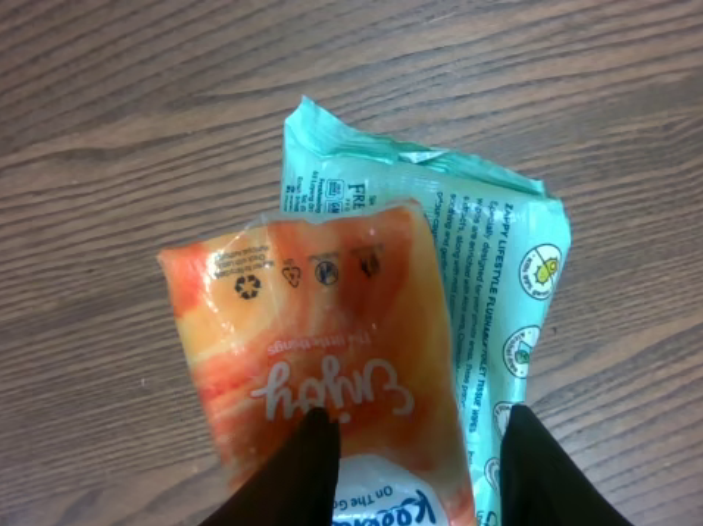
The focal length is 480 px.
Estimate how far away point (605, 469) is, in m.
0.237
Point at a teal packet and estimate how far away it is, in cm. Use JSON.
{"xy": [352, 169], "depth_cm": 11.1}
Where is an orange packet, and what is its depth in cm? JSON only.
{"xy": [309, 300], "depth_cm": 9.0}
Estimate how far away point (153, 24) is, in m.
0.209
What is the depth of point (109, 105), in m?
0.213
